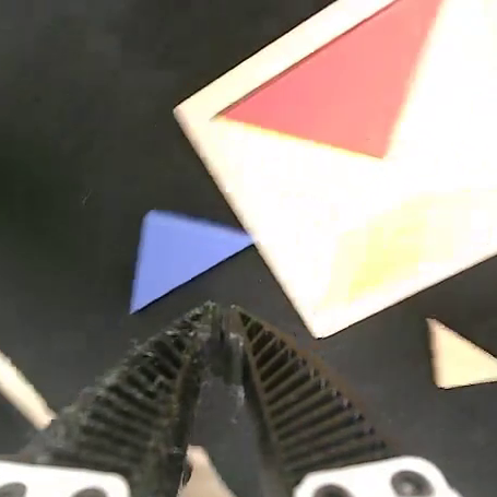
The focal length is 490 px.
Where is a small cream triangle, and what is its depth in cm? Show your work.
Position in the image: (465, 357)
Edges: (447, 388), (475, 344)
Size in the image = sqrt((475 - 447)**2 + (388 - 344)**2) = 52 px
Real size ~ 2.7 cm
Distance from the camera = focal length * real size / size in the image = 490 * 2.7 / 52 = 25.4 cm
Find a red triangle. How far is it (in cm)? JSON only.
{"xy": [350, 81], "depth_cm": 18.9}
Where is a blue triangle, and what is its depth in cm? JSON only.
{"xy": [175, 251], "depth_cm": 22.0}
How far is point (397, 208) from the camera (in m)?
0.208
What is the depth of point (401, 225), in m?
0.212
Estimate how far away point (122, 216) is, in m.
0.215
